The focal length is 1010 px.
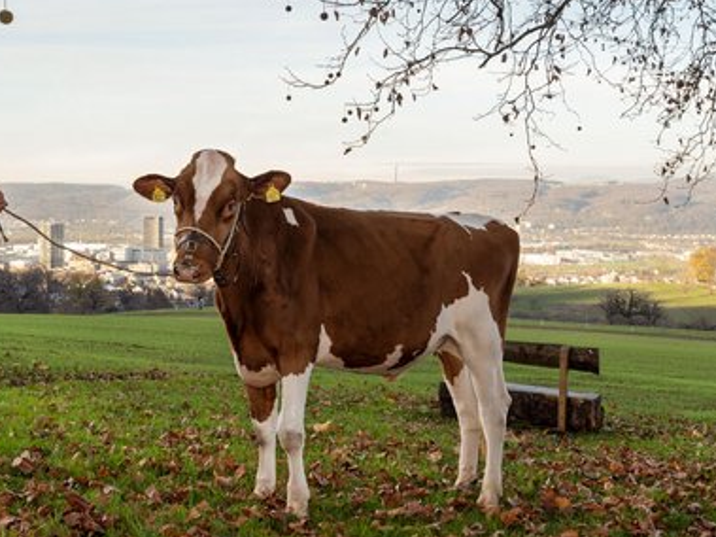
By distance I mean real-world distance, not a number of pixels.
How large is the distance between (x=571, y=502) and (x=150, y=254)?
16377 millimetres

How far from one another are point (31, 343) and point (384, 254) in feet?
115

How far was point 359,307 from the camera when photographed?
30.6 ft

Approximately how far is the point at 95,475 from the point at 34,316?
59881 mm

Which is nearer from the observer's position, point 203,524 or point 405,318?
point 203,524

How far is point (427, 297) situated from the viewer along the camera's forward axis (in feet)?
32.3

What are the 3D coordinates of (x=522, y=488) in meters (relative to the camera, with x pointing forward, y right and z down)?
(11.25, 1.79, 2.41)

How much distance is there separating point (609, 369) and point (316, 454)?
123 ft

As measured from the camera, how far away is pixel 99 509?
813cm

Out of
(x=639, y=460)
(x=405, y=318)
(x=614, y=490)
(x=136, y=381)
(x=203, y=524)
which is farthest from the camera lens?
(x=136, y=381)

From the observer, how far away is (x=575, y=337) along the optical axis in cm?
7539

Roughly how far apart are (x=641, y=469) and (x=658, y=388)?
26274mm

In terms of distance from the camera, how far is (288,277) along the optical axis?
8839mm

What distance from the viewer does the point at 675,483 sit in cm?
1272

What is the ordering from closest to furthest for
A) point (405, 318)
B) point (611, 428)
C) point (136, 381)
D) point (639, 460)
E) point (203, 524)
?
point (203, 524), point (405, 318), point (639, 460), point (611, 428), point (136, 381)

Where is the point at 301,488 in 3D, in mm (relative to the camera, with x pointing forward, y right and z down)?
(8849, -498, 1925)

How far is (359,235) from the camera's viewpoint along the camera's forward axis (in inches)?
378

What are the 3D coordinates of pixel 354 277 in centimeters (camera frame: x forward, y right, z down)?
(933, -4, 8)

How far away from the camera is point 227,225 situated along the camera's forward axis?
331 inches

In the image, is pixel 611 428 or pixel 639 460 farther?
pixel 611 428

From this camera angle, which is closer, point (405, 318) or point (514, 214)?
point (405, 318)

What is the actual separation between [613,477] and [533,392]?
6634 mm

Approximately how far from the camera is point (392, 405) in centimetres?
2239
